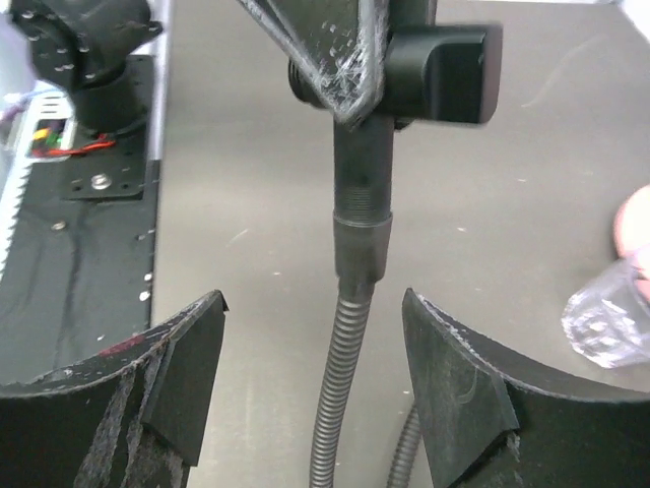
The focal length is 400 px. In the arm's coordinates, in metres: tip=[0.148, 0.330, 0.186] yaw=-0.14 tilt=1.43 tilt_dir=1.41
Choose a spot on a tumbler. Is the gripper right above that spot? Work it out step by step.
Tumbler: at (604, 319)
Going straight down, the gripper lands at: (287, 396)
Error right in the image ≈ 0.241 m
Error up in the image ≈ 0.052 m
Image right, in the arm's axes = (cos(yaw), sin(yaw)) = (cos(-0.14), sin(-0.14)) = (0.990, -0.140)
Image up, in the arm's axes = (-sin(yaw), cos(yaw)) = (0.140, 0.990)
Move = error right × image right + error up × image up = 0.241 × (0.990, -0.140) + 0.052 × (0.140, 0.990) = (0.246, 0.018) m
Goal = tip + move = (0.148, 0.330) + (0.246, 0.018) = (0.394, 0.348) m
Distance to move = √(0.246² + 0.018²) = 0.247 m
Lined up (within 0.02 m)? 0.247 ≥ 0.02, so no
